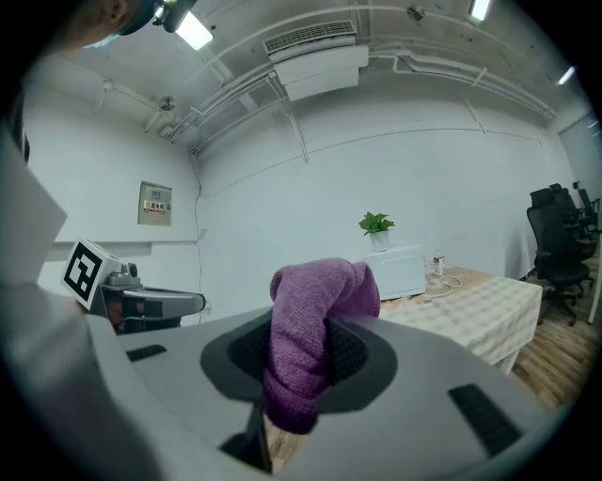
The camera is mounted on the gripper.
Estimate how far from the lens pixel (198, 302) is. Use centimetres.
From where the picture was taken, pixel (198, 302) is about 15.9 cm away.

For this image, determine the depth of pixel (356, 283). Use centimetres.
The estimated depth of pixel (356, 283) from the camera is 10.7 cm.

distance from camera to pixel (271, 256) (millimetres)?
The depth of pixel (271, 256) is 1610 mm.

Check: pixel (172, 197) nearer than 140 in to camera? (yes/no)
Yes

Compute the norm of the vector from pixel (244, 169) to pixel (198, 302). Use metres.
As the crow flies, pixel (244, 169) to pixel (198, 302) is 1.982 m.

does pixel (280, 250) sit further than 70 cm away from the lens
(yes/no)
Yes

